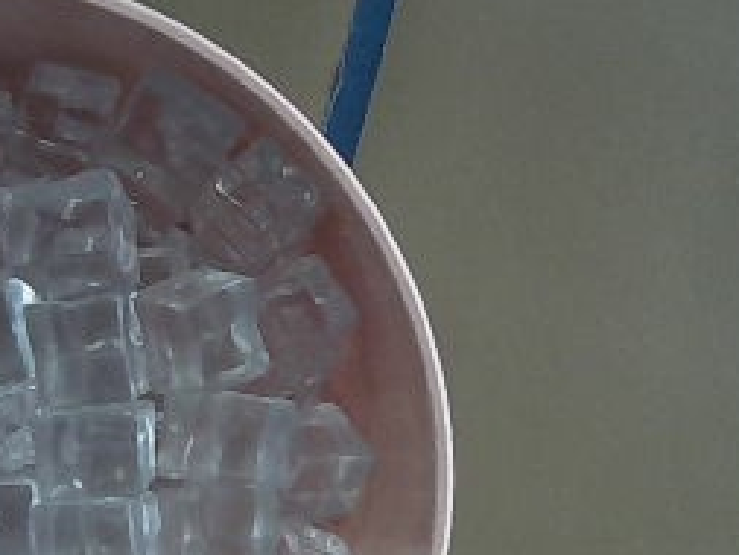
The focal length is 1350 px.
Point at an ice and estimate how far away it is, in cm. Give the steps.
Location: (203, 311)
Opposite edges: (192, 273), (212, 388)
Apparent span = √((212 - 192)² + (388 - 273)²) = 117 px
Real span ≈ 2.6 cm
Distance = focal length × real span / apparent span = 1350 × 2.6 / 117 = 30.0 cm
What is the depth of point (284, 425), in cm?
30.9
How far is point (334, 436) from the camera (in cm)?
31.8
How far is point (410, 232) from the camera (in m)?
0.36
